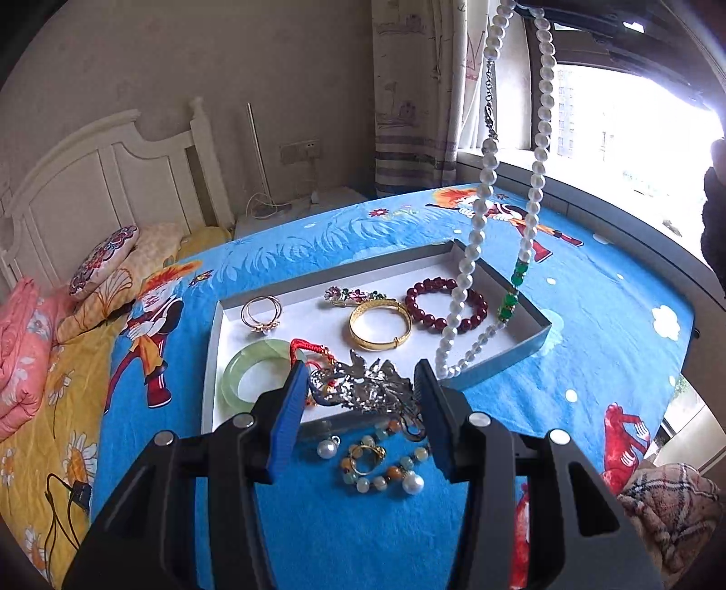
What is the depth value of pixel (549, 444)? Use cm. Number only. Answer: 6.0
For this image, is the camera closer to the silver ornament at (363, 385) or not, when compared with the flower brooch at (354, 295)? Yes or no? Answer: yes
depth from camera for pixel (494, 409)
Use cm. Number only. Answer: 18.7
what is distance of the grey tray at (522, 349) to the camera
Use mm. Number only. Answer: 200
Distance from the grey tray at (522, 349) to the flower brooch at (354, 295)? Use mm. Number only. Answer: 175
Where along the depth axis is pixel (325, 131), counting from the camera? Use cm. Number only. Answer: 103.2
